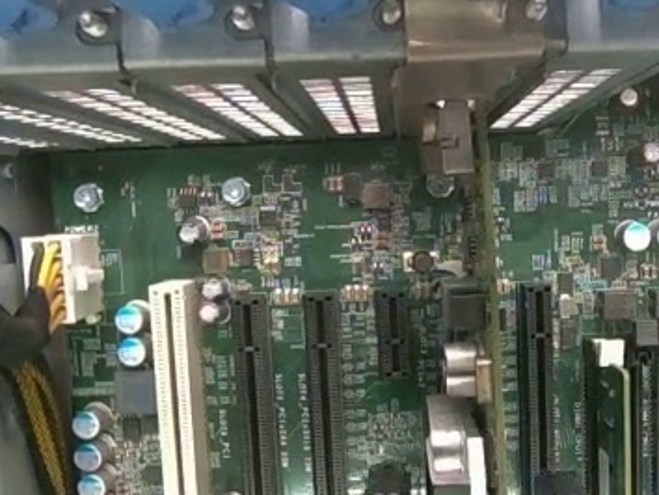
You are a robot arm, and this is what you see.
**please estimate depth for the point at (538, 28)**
It's roughly 10.1 centimeters from the lens.

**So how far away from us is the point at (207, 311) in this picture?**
Depth: 20.5 centimeters.

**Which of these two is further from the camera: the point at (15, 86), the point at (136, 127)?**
The more distant is the point at (136, 127).

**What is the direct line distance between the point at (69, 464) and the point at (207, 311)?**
~6.2 centimeters

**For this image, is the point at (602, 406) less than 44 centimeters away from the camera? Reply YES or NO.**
YES

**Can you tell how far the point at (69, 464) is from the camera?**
About 21.7 centimeters from the camera.

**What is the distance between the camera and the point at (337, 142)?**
Close to 21.2 centimeters.

